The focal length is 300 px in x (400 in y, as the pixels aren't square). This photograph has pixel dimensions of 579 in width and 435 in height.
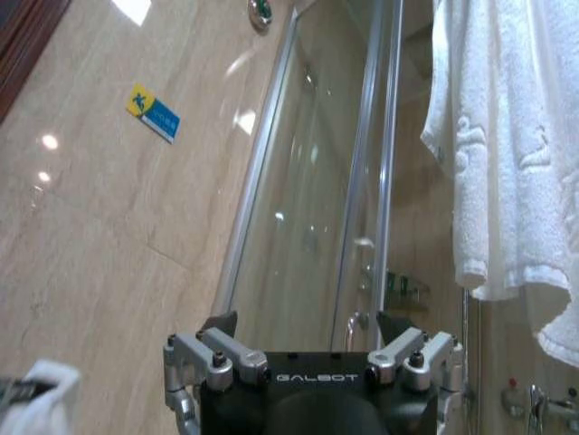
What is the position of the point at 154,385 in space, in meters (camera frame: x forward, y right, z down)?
(0.672, -0.317, 0.281)

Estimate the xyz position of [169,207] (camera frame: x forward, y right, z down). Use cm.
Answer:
(73.9, -30.8, -3.0)

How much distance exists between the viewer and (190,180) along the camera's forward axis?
78.6 cm

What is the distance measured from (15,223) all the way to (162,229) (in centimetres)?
26.4

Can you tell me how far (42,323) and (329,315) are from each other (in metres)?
0.541

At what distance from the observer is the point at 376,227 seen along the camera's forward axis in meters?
0.553

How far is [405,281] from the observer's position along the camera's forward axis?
1.339m

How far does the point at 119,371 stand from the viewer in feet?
2.063

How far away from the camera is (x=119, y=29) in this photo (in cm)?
70.5

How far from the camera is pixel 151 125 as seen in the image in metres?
0.731

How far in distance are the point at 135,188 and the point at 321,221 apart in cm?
44.0

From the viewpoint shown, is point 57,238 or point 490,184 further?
point 57,238

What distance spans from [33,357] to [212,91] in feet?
2.051

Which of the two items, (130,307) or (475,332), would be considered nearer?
(130,307)

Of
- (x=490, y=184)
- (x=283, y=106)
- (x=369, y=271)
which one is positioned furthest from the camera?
(x=283, y=106)

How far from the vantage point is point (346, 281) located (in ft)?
1.778

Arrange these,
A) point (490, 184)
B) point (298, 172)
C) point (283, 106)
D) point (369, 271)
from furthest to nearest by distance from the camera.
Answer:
point (283, 106)
point (298, 172)
point (369, 271)
point (490, 184)

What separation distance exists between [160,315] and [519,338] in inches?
44.02

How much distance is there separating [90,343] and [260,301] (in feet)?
1.166

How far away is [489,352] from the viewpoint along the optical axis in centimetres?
102.5

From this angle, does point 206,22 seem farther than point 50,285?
Yes

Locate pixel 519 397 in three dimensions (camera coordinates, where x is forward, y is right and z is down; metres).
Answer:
(0.930, 0.728, 0.418)

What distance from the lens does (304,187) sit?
73.5 cm
